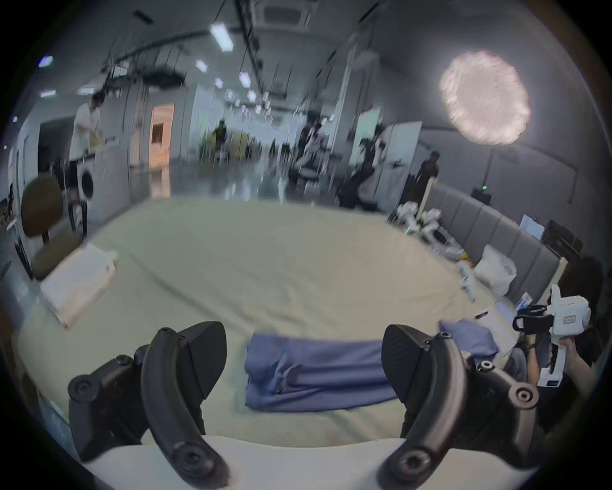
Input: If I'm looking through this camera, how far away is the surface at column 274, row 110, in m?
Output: 5.522 meters, roughly.
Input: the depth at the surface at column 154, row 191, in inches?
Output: 92.9 inches or so.
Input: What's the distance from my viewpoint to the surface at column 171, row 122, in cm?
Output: Somewhere near 421.4 centimeters.
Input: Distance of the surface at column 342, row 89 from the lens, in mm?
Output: Around 4455 millimeters.
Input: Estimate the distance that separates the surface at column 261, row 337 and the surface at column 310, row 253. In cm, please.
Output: It comes to 33.8 centimeters.
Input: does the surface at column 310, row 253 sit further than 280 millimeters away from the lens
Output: yes
